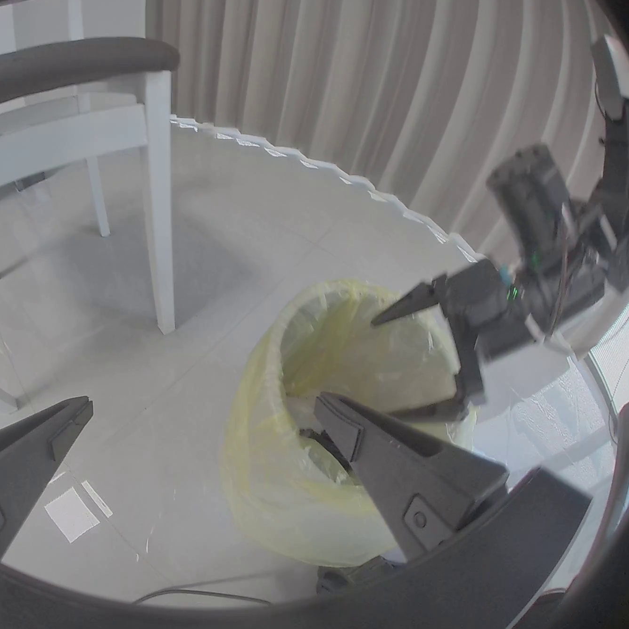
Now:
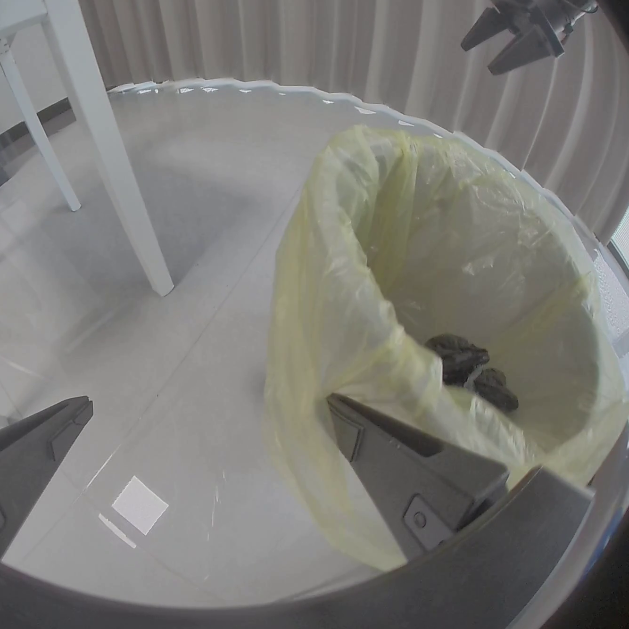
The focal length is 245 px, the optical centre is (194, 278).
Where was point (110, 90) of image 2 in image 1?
hidden
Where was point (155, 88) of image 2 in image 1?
[195, 127]
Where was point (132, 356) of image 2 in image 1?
[131, 375]
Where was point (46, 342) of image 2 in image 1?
[60, 346]
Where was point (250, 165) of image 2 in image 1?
[259, 235]
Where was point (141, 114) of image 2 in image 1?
[177, 154]
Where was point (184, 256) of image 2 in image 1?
[187, 305]
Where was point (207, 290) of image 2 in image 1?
[200, 337]
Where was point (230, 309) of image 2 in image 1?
[214, 357]
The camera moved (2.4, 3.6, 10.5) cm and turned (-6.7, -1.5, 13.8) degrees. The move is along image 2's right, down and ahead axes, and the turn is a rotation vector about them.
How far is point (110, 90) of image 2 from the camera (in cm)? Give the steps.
Same point in image 1: hidden, so can't triangulate
Depth: about 164.1 cm
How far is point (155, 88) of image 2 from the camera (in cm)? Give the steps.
Same point in image 1: (195, 127)
Lens distortion: too large to triangulate
Depth: about 140.0 cm
